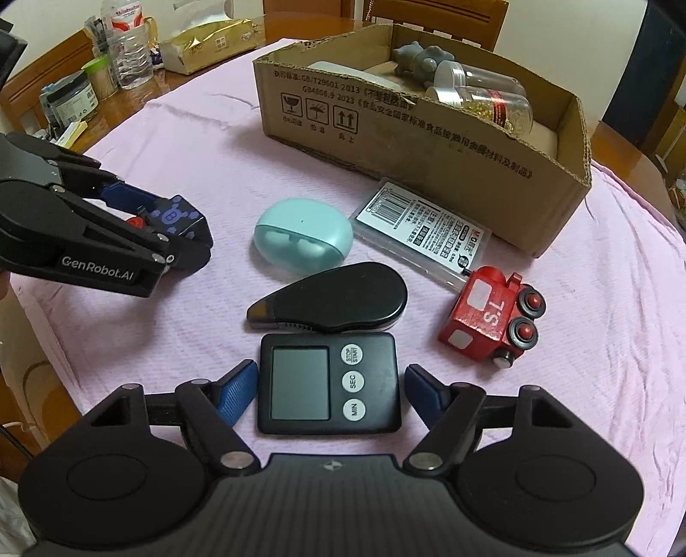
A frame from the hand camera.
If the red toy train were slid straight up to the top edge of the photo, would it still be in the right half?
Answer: Yes
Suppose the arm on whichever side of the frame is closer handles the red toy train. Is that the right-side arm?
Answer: Yes
